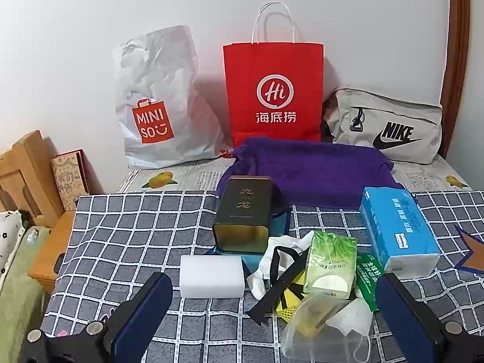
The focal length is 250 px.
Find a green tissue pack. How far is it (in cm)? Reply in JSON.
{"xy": [330, 267], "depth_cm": 27.0}
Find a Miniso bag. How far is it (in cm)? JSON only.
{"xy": [160, 101], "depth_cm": 43.9}
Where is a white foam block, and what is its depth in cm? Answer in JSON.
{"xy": [211, 276], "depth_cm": 28.9}
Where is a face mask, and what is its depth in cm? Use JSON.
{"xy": [349, 322], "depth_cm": 25.4}
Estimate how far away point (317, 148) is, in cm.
58.8
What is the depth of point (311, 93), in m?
0.54
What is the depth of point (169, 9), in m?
0.47
